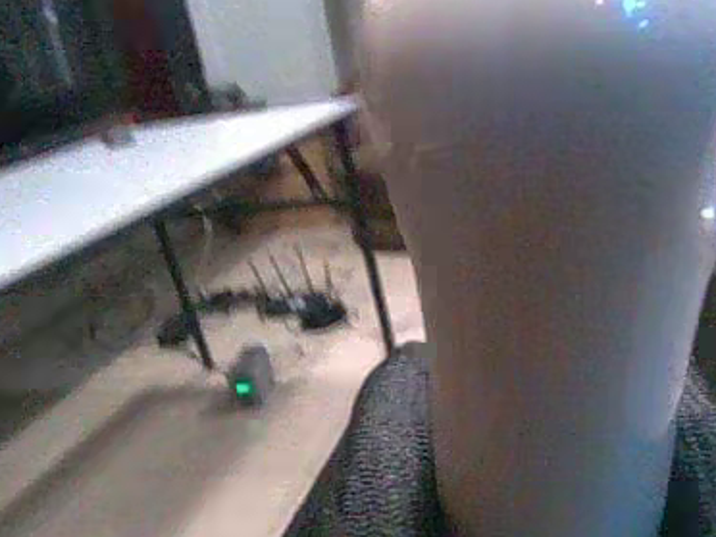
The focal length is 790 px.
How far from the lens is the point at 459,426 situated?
0.194 feet

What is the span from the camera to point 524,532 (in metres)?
0.058

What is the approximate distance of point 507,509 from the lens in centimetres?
5.8

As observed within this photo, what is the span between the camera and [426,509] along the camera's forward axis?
0.206ft

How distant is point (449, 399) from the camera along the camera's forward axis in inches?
2.33

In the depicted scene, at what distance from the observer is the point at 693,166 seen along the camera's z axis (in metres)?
0.057

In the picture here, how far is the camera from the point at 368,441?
0.225 ft

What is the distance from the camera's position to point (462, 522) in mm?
62

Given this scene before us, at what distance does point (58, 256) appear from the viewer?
2.986 feet
